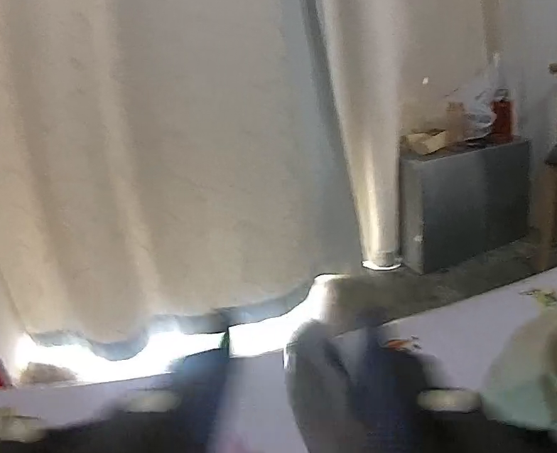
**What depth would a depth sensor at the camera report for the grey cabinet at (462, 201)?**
1.44 meters

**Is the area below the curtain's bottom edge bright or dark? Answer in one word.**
Bright

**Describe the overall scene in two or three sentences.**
A large, pale curtain hangs across most of the view, with bright light coming in beneath its hem. To the right, a grey box-like cabinet stands against the wall with assorted items on top, including what looks like a clear plastic bag. In the foreground is a white surface with blurry dark shapes in front of it and a pale green rounded object at the right edge.

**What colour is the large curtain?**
Cream or off-white

